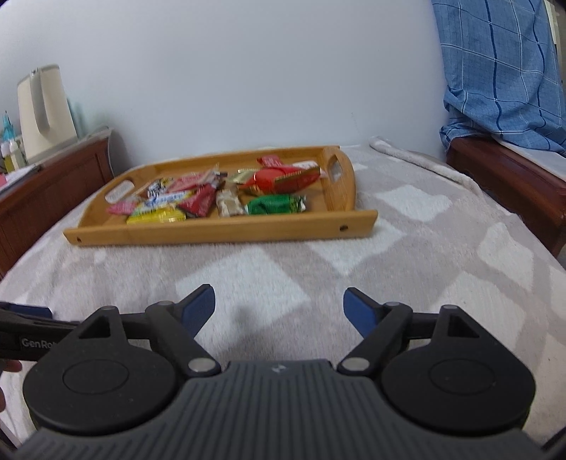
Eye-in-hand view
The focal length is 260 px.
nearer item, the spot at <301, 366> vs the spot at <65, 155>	The spot at <301, 366>.
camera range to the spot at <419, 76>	53 centimeters.
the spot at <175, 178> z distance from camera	44 centimeters.
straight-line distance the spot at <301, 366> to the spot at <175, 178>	44 centimeters.
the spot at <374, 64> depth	54 centimeters.
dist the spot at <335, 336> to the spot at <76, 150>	72 centimeters.
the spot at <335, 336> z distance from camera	16 centimeters.
